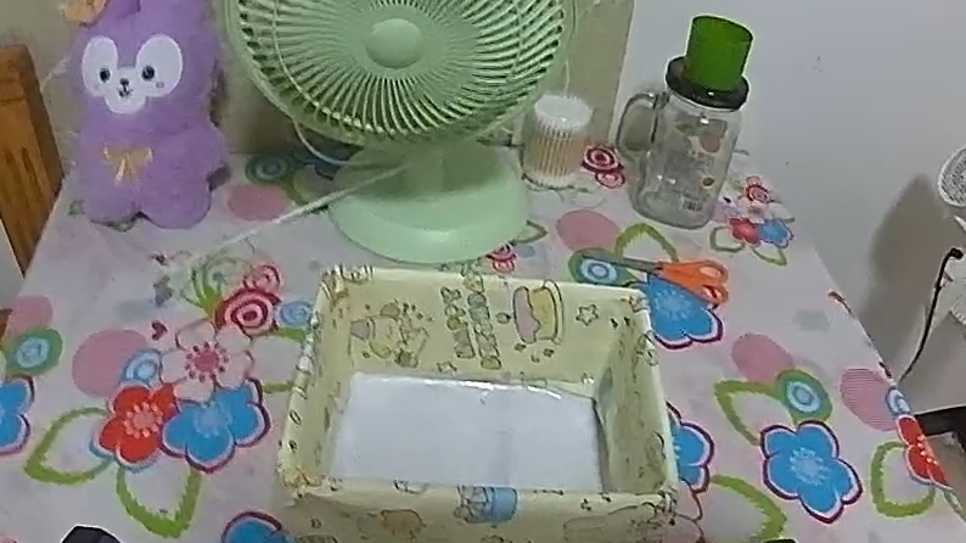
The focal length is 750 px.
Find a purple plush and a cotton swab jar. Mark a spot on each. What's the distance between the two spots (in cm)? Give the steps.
Purple plush: at (145, 98), depth ≈ 55.4 cm
Cotton swab jar: at (560, 141), depth ≈ 64.9 cm
Gap across the image ≈ 34.7 cm
Depth gap = 64.9 − 55.4 = 9.5 cm
Total distance = √(gap across the image² + depth gap²) = √(34.7² + 9.5²) = 36.0 cm
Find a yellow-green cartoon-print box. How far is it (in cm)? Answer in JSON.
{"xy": [481, 530], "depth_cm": 35.8}
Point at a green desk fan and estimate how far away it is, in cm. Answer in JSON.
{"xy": [405, 55], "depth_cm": 42.6}
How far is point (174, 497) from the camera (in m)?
0.44
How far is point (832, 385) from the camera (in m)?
0.53
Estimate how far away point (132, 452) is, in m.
0.47
